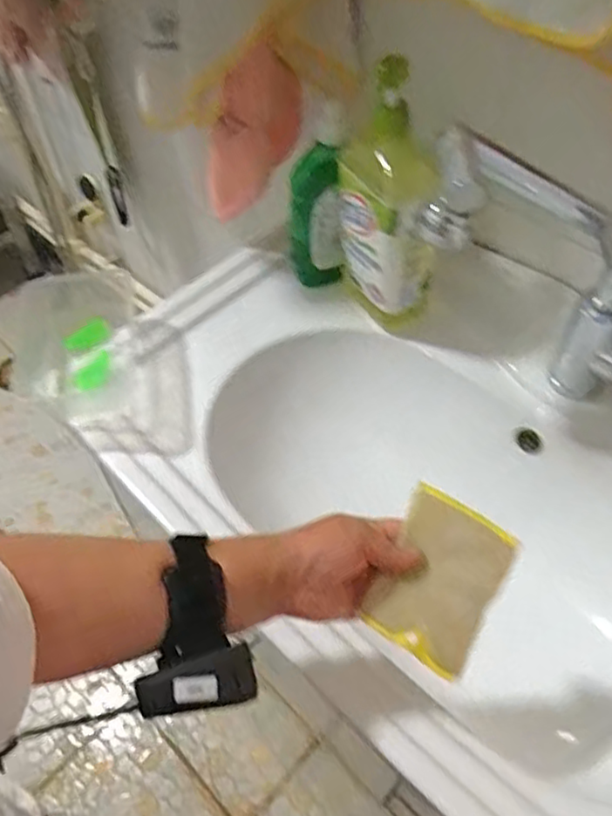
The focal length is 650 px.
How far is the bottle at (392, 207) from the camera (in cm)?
65.1
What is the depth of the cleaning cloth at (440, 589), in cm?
46.0
